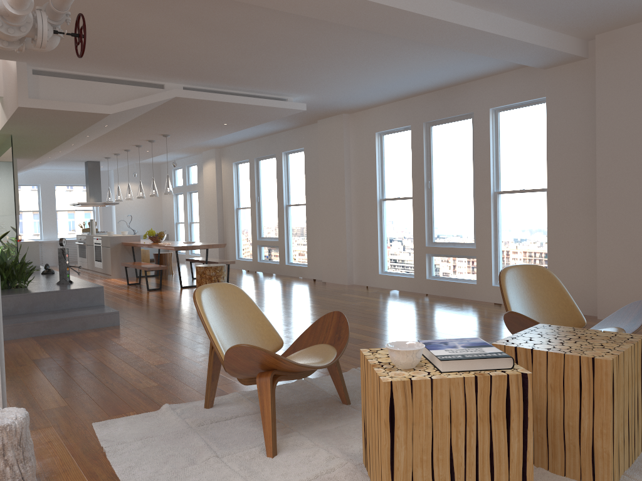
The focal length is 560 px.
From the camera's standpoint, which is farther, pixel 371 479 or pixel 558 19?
pixel 558 19

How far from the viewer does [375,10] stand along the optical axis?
415 cm

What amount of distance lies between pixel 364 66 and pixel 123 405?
167 inches

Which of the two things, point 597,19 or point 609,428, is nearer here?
point 609,428

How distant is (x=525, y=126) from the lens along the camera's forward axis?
6382 millimetres

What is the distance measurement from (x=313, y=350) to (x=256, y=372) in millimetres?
432

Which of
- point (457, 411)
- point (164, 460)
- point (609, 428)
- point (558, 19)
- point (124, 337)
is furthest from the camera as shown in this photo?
point (124, 337)

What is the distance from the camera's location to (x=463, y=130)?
23.2 ft

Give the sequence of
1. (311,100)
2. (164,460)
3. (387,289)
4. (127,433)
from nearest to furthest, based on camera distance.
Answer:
(164,460)
(127,433)
(311,100)
(387,289)

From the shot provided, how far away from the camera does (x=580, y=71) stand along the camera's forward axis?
571 cm

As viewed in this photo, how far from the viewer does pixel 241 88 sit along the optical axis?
6841 mm

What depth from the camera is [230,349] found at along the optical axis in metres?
2.56

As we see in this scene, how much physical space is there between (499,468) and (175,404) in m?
1.98

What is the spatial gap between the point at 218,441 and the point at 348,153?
258 inches

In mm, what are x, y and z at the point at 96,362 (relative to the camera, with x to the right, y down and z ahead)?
(-1770, 968, 4391)

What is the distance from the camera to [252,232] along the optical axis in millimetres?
11560

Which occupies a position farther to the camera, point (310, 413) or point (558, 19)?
point (558, 19)

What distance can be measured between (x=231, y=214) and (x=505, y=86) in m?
7.32

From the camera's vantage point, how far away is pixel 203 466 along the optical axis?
247cm

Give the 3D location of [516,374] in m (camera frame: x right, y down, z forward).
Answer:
(0.71, 0.48, 2.00)

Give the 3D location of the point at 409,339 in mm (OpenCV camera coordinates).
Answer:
(777, 871, 4906)

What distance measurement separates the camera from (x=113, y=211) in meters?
15.2

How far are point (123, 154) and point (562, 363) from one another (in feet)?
35.9
